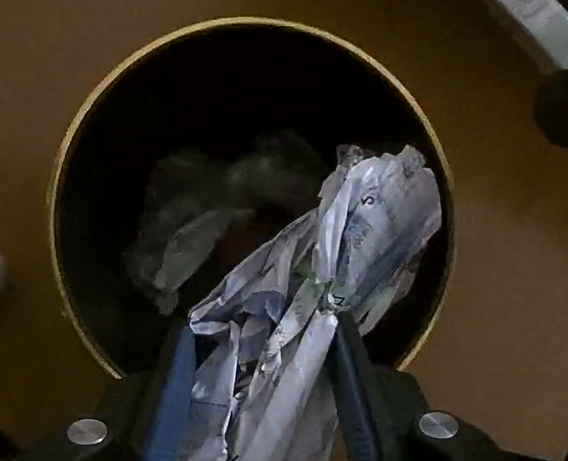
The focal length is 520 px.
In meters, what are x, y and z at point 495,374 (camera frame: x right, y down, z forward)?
(0.218, 0.150, 0.487)

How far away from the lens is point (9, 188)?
45.8 centimetres

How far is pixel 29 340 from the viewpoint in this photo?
44.9 centimetres

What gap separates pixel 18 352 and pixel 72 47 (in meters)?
0.315

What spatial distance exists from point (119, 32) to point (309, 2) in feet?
0.686

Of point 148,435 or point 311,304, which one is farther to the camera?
point 311,304

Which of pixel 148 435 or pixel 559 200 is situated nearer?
pixel 148 435

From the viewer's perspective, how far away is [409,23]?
0.515 m

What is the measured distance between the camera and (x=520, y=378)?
0.496m

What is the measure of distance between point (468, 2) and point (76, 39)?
0.433 metres

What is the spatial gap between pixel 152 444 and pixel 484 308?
46.9 centimetres

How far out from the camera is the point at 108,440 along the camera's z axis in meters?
0.074

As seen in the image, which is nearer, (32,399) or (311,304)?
(311,304)

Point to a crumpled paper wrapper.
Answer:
(304, 315)

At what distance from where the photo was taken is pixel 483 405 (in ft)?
1.576

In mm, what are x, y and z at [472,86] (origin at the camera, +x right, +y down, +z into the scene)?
(201, -150, 507)

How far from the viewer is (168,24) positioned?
0.506 m

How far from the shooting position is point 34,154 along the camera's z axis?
0.466 m
